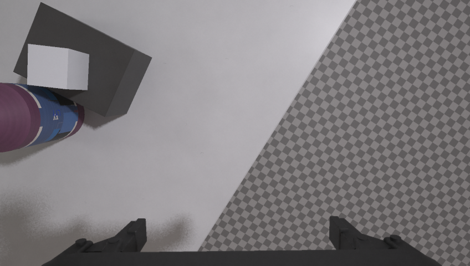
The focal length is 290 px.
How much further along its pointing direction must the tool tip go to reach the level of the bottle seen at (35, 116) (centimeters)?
~12.8cm
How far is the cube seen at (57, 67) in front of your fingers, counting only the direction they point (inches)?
~4.6in
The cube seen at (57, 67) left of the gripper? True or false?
True
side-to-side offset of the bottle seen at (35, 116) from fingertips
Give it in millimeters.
Left: 197mm
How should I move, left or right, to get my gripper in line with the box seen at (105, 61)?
Left
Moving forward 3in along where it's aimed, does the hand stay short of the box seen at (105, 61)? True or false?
True
